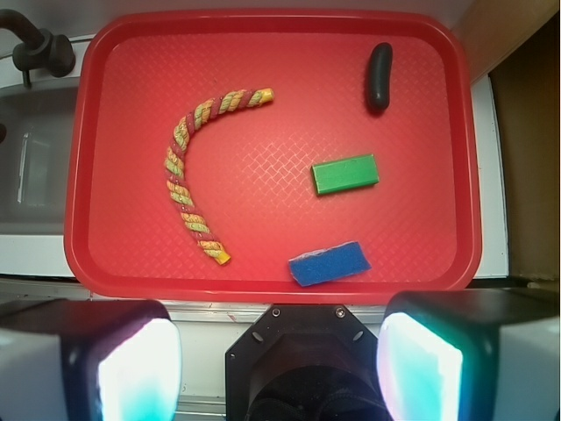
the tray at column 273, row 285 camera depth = 27cm.
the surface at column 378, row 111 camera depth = 29cm.
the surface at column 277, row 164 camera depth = 28cm.
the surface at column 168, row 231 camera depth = 28cm.
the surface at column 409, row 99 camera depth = 29cm.
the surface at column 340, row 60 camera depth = 29cm.
